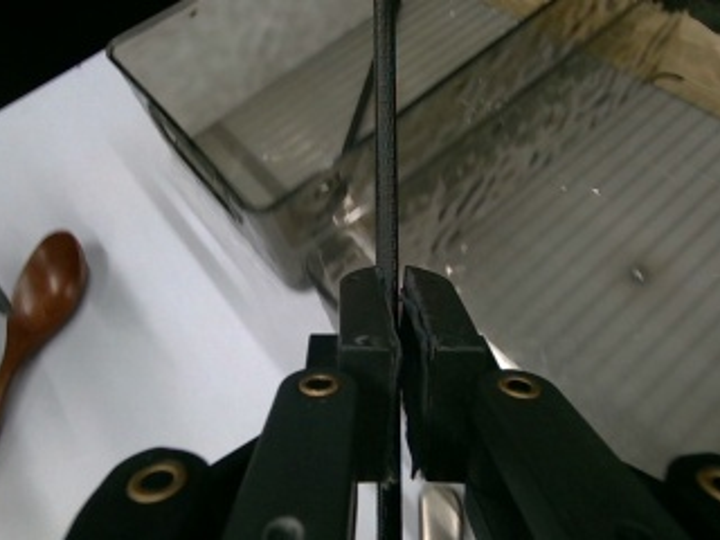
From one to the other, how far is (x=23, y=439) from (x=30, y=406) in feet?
0.056

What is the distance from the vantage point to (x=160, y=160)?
32.1cm

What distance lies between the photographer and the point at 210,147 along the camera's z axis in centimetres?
31.9

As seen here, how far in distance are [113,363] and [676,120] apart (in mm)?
336

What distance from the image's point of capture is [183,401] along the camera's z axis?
23.7 cm

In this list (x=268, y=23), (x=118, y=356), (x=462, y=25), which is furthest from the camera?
(x=462, y=25)

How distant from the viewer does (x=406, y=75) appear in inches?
12.78

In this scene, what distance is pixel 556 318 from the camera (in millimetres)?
231

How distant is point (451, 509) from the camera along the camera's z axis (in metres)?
0.194

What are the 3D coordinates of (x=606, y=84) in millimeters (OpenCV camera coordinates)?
(145, -110, 293)

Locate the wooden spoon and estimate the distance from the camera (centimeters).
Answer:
(21,327), 25.4 centimeters

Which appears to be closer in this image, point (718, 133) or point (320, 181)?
point (320, 181)

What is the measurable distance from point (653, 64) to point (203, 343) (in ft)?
0.985

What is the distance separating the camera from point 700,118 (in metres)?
0.277

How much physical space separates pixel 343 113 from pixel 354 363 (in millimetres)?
269

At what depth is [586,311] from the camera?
0.231 metres

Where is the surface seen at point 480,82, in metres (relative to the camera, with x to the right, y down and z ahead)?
(0.055, -0.087, 0.228)

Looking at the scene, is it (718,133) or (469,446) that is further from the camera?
(718,133)
